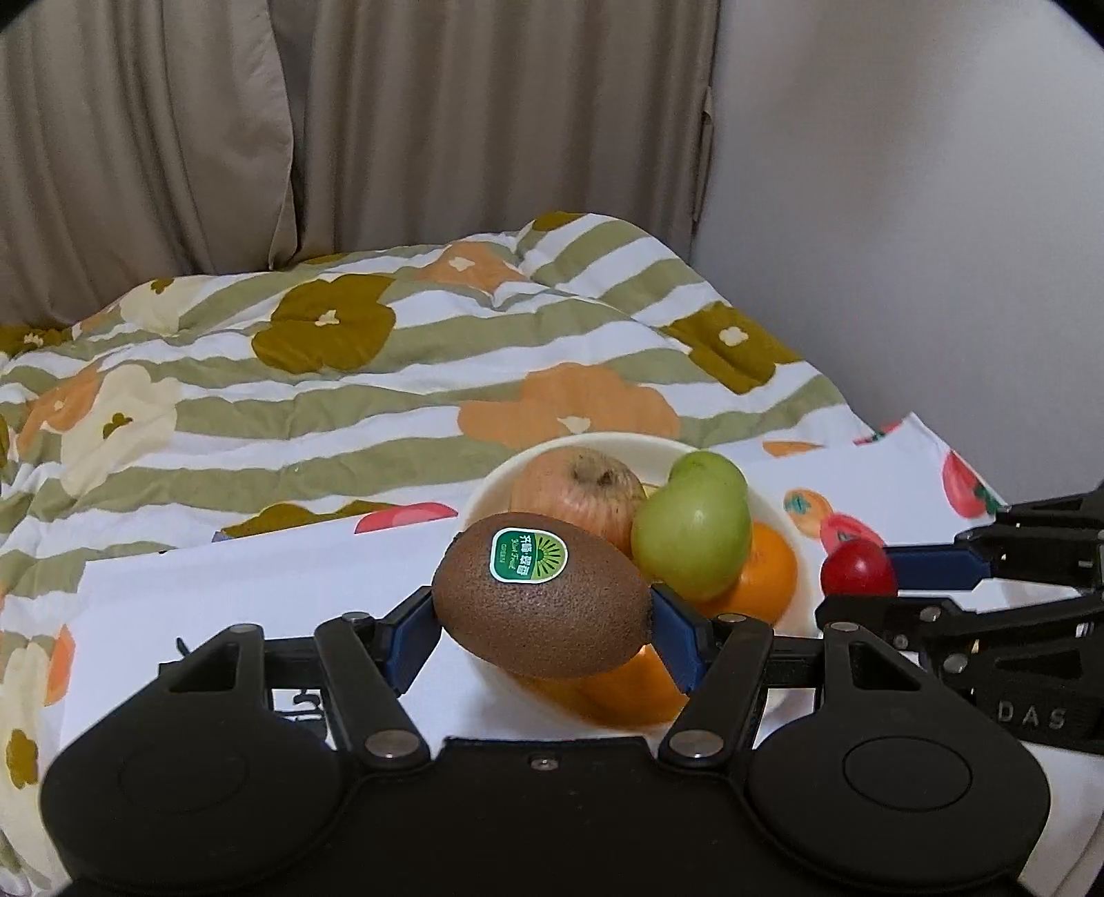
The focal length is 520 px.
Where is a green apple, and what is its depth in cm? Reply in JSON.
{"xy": [691, 534], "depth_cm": 21.0}
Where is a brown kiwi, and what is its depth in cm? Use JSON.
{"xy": [538, 596], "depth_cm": 13.3}
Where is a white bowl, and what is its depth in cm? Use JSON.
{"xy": [649, 456], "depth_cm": 33.0}
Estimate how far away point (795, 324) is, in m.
1.042
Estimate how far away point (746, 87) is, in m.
0.903
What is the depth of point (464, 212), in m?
1.149
